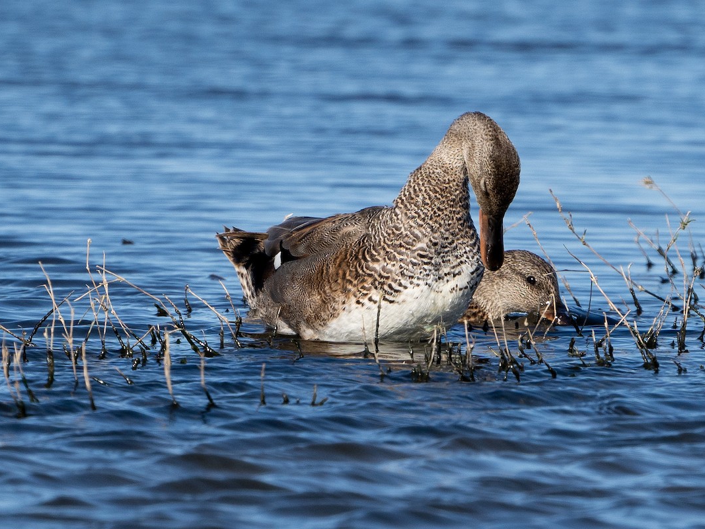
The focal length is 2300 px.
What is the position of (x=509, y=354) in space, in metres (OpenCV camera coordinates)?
(0.78, 0.45, 11.45)

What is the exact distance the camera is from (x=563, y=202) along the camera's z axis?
22783mm

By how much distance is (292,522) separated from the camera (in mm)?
8039

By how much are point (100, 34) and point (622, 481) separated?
39.5 metres

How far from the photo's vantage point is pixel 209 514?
817cm

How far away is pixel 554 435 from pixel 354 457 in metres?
1.01

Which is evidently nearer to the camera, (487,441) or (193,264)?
(487,441)

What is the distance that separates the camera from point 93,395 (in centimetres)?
1058

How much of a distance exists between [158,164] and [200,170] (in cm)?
63

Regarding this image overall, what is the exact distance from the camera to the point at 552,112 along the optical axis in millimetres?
32971

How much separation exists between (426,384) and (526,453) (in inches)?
77.5

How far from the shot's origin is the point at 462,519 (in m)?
8.17

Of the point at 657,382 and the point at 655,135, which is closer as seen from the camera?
the point at 657,382

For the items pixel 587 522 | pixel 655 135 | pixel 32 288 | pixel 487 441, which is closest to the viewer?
pixel 587 522

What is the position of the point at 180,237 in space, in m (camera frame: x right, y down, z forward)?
(-1.50, -0.23, 19.92)

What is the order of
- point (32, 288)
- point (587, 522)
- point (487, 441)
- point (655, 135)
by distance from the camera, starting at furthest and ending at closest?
point (655, 135) → point (32, 288) → point (487, 441) → point (587, 522)

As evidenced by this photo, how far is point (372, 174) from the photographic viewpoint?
81.2 ft

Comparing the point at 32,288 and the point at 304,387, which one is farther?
the point at 32,288

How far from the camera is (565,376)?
1162 cm

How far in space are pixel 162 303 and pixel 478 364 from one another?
3.20 m

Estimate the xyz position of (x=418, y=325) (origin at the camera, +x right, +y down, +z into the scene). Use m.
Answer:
(0.35, 0.32, 12.30)

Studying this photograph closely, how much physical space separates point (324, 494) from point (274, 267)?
5.64 meters

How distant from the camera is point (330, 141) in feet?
94.8
